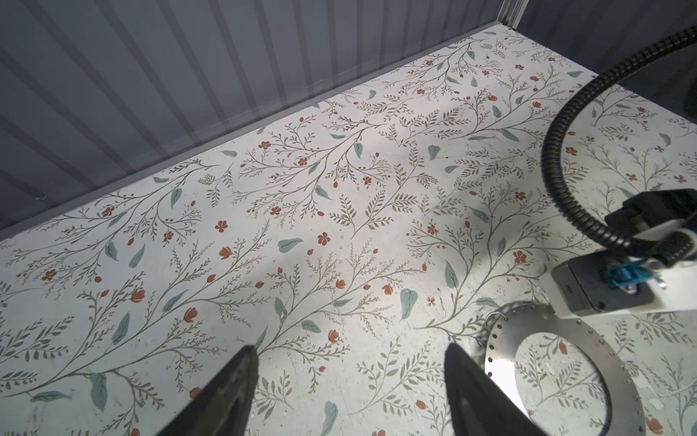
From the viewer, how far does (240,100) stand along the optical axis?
42.4 centimetres

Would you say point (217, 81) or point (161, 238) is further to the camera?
point (217, 81)

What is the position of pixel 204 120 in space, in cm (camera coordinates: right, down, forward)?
(-24.5, -15.5, 41.6)

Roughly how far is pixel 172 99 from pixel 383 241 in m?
0.372

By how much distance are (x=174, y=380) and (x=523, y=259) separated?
0.409 metres

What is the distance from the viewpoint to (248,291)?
291mm

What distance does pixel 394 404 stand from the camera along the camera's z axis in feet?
0.765

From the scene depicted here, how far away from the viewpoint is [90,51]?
0.293 metres

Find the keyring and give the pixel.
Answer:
[501, 362]

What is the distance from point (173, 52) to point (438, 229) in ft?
1.385

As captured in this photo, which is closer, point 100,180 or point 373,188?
point 373,188

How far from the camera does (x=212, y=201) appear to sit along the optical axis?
35.5 centimetres

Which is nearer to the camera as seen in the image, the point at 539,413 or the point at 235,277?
the point at 539,413

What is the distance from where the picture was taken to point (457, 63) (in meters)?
0.499

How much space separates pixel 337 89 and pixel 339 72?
0.108 ft

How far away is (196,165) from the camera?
388 mm

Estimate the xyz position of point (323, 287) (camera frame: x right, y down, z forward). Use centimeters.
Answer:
(-2.9, 7.7, 28.9)

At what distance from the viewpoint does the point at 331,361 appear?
253 millimetres
